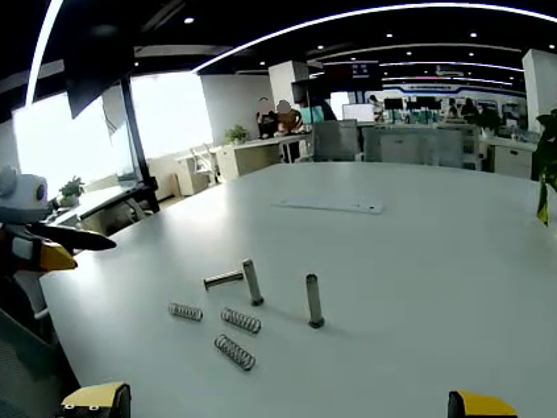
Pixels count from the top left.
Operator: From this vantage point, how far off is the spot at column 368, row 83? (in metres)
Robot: Maybe 2.488 metres.
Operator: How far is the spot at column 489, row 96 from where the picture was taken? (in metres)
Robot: It's 4.450 metres away.
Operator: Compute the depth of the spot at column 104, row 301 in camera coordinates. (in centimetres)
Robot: Maybe 38.8 centimetres.
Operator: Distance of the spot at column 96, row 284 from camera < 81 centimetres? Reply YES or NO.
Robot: YES
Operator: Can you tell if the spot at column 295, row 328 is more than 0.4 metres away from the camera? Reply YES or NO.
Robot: NO
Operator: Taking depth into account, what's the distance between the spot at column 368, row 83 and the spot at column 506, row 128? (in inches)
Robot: Close to 77.2 inches.
